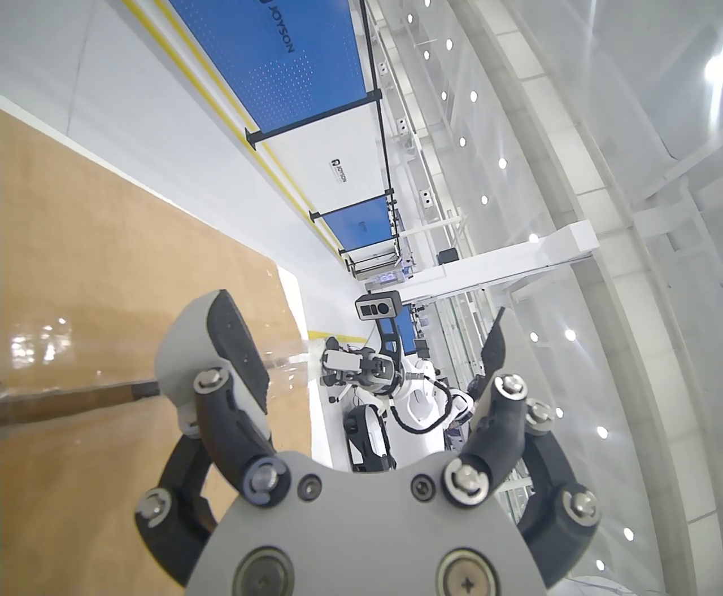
(1) How far from the camera would you say the point at (361, 207) is? A rough figure will do.
Solution: about 12 ft
(2) How much extra depth does the point at (383, 164) have over the point at (257, 155)? A rough figure will do.
Solution: about 2 ft
(3) Pick the nearer of the point at (281, 162) and the point at (413, 203).
Solution: the point at (281, 162)
